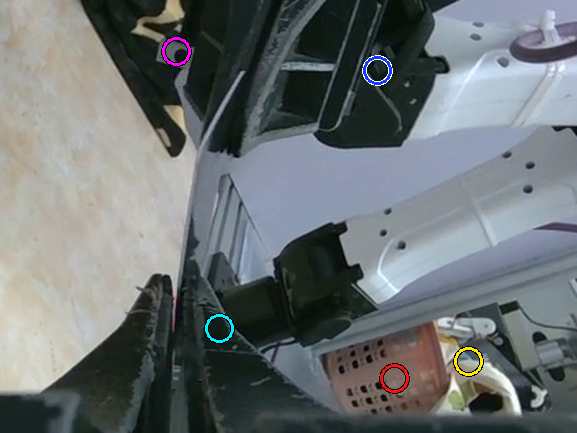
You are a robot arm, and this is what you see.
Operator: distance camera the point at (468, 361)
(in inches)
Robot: 39.4 inches
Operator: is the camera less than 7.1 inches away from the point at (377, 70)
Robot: no
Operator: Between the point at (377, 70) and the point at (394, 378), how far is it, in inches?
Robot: 28.2 inches
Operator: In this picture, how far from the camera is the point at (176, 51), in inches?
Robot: 9.6 inches
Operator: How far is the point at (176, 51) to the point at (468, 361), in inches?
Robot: 34.3 inches
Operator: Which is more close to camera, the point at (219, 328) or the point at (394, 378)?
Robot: the point at (219, 328)
